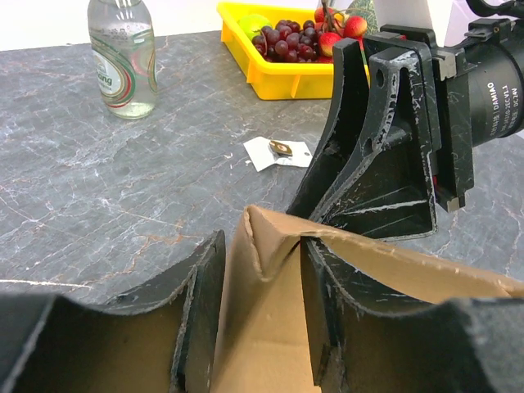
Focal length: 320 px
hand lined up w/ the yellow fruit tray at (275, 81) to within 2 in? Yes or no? no
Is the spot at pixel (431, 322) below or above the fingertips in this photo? The spot at pixel (431, 322) appears below the fingertips in the photo.
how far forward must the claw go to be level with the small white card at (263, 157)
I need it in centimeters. 20.3 cm or so.
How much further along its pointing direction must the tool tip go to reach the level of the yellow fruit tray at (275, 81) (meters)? Approx. 0.344 m.
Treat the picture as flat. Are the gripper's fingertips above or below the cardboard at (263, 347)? The gripper's fingertips appear above the cardboard at (263, 347) in the picture.
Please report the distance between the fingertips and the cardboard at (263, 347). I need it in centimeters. The gap is 4.8 cm.
